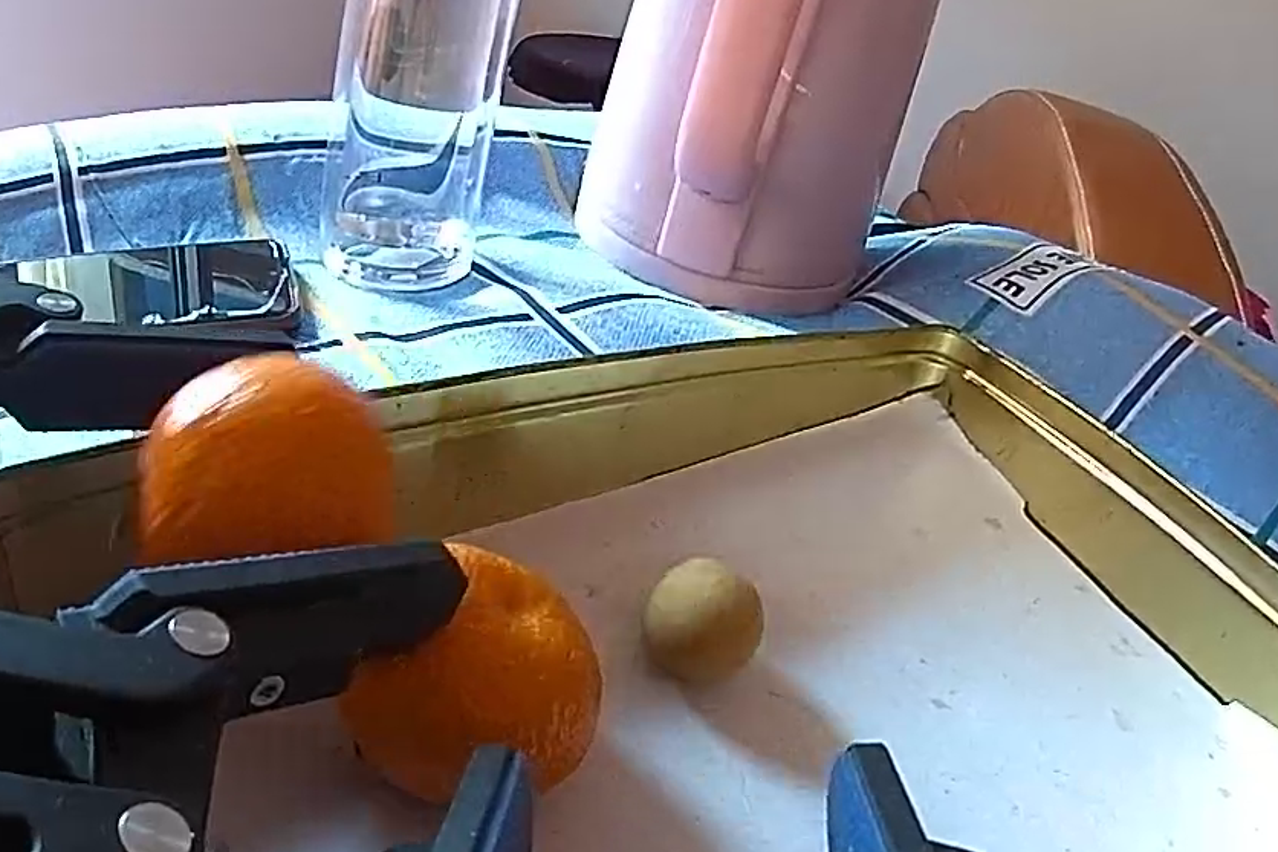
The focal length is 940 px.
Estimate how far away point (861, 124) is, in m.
0.364
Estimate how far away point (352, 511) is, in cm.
12.8
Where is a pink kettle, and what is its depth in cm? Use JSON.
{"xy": [763, 42], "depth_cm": 28.3}
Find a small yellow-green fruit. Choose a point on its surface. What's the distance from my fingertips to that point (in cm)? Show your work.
Where the fingertips would meet: at (680, 786), depth ≈ 12.9 cm
Small yellow-green fruit: at (702, 618), depth ≈ 19.7 cm
Ahead = object depth - fingertip depth = 19.7 - 12.9 = 6.8 cm
Right of the fingertips ≈ 0.5 cm
Down from the fingertips ≈ -1.7 cm
Straight-line distance = √(ahead² + right² + down²) = √(6.8² + 0.5² + (-1.7)²) = 7.0 cm
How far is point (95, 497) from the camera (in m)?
0.152
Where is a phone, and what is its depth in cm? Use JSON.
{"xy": [159, 279], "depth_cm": 28.9}
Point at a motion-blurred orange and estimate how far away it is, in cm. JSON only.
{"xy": [266, 462], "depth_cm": 11.9}
